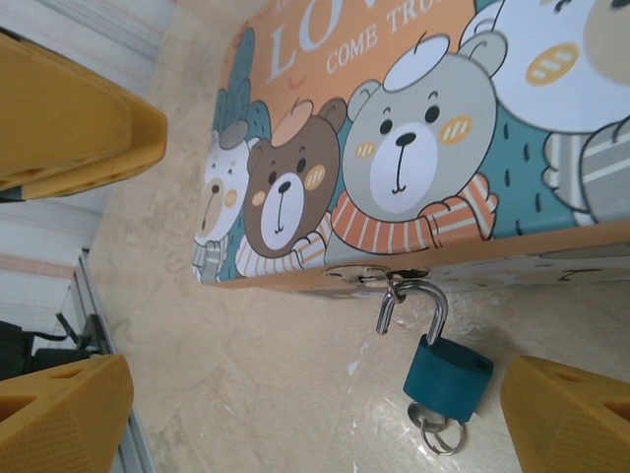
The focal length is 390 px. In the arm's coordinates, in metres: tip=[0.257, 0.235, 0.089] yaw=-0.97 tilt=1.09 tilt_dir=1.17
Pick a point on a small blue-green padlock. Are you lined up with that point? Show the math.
Small blue-green padlock: pixel (449, 374)
Going straight down, the gripper lands at: (433, 383)
Error right in the image ≈ 0.005 m
Error up in the image ≈ 0.002 m
Image right, in the arm's axes = (cos(yaw), sin(yaw)) = (cos(-0.97), sin(-0.97)) = (0.565, -0.825)
Image up, in the arm's axes = (-sin(yaw), cos(yaw)) = (0.825, 0.565)
Move = error right × image right + error up × image up = 0.005 × (0.565, -0.825) + 0.002 × (0.825, 0.565) = (0.004, -0.003) m
Target = tip + move = (0.257, 0.235) + (0.004, -0.003) = (0.261, 0.232) m
Distance to move = √(0.004² + (-0.003)²) = 0.005 m
Lined up (within 0.02 m)? 0.005 < 0.02, so yes
